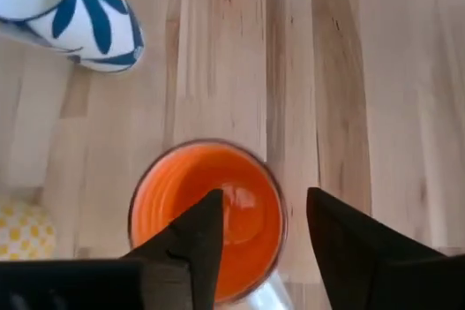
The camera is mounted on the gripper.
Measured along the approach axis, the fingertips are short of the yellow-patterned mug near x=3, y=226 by 0.08 m.
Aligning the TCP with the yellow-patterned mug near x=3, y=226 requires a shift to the left.
